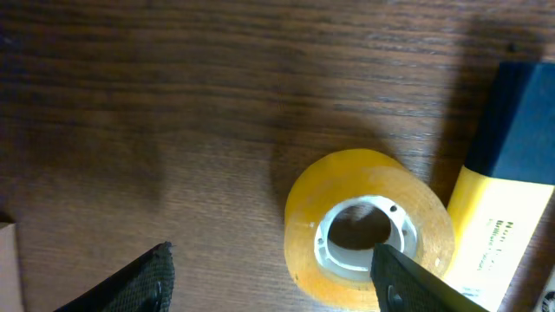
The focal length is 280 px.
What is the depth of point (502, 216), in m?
0.088
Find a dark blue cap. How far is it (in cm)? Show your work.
Pixel: (512, 154)
Edge pixels: (509, 179), (513, 63)
Apparent size = sqrt((513 - 509)^2 + (179 - 63)^2) = 116 px
Real size ≈ 3.4 cm
Depth = focal length * real size / apparent size = 280 * 3.4 / 116 = 8.2 cm
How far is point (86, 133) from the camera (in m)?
0.109
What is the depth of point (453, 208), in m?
0.095
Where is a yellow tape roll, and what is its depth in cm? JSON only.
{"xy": [355, 177], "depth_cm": 8.6}
